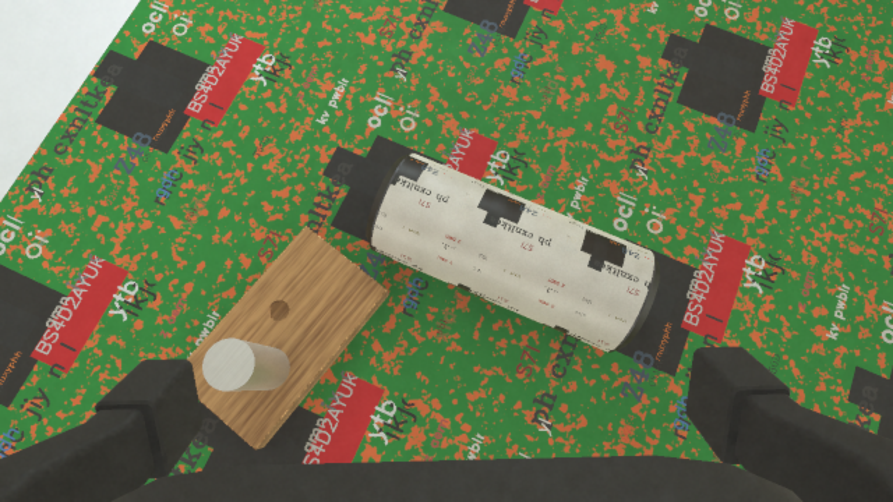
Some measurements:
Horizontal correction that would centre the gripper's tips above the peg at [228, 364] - 8.5 centimeters
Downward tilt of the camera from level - 76 deg
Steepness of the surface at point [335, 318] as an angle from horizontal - 0 deg
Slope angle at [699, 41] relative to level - 0 deg
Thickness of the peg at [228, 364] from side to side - 2.1 centimeters
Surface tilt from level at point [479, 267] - 43 deg
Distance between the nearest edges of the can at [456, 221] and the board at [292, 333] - 1.2 centimeters
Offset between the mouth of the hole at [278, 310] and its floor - 0.4 centimeters
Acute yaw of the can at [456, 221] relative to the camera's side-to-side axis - 24 deg
